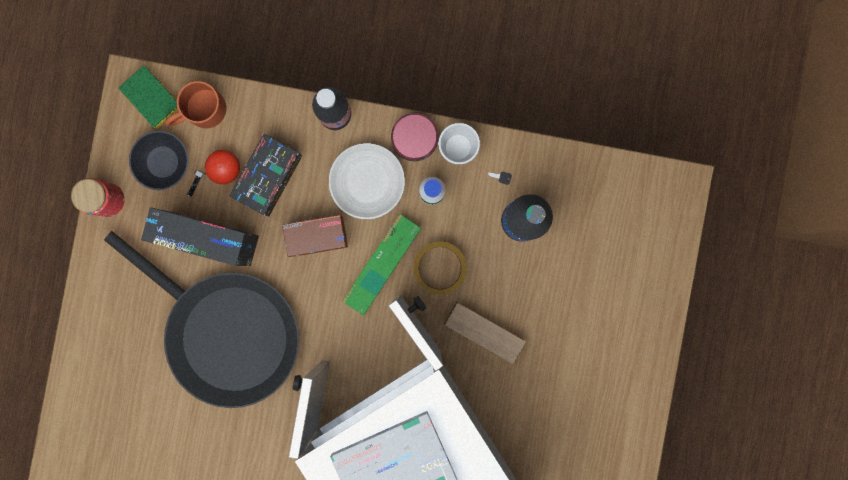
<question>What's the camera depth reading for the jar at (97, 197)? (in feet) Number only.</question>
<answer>7</answer>
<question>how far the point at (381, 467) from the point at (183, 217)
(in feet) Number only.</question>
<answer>2</answer>
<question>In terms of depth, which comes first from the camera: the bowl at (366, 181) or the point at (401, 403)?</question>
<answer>point at (401, 403)</answer>
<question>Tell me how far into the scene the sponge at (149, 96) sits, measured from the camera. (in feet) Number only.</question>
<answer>8</answer>
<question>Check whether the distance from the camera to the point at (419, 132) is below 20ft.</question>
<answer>Yes.</answer>
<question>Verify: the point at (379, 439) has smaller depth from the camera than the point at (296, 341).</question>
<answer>Yes.</answer>
